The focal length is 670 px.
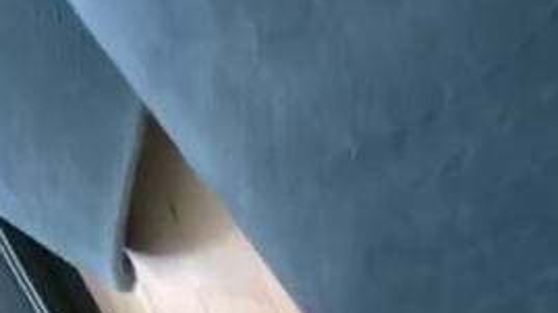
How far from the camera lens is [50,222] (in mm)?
199

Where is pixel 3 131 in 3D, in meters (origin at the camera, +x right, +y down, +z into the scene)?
(-0.068, -0.005, 0.190)

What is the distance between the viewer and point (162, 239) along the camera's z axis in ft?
0.771

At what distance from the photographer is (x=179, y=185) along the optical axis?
0.683 feet

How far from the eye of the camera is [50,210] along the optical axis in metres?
0.197

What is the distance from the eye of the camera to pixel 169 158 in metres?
0.206

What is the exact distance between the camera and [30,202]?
0.652 feet

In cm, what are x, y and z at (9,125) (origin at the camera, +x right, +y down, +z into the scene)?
(-6.6, -0.7, 18.8)

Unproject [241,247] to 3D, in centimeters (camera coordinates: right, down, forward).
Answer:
(-1.0, 2.6, 19.5)

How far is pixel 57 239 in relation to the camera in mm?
203

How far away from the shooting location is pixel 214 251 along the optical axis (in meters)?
0.209

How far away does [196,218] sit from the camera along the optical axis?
0.686 ft
